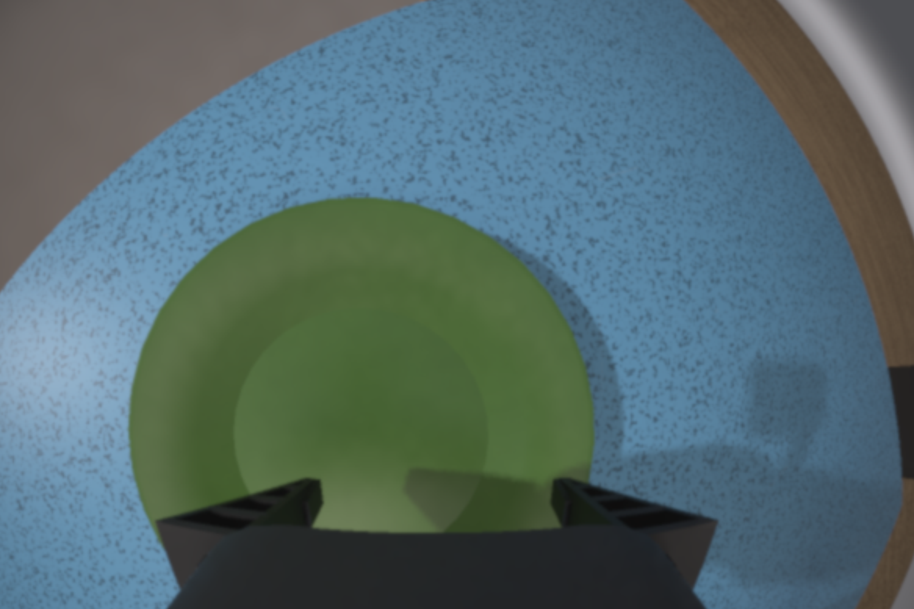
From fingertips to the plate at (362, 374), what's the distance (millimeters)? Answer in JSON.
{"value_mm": 60}
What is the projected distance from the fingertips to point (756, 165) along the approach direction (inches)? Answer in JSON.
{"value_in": 5.4}
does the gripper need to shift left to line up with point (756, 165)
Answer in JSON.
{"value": false}
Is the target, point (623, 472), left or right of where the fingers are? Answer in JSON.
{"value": "right"}
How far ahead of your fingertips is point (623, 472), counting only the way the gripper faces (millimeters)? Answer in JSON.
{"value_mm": 55}
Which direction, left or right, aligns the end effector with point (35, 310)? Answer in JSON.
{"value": "left"}
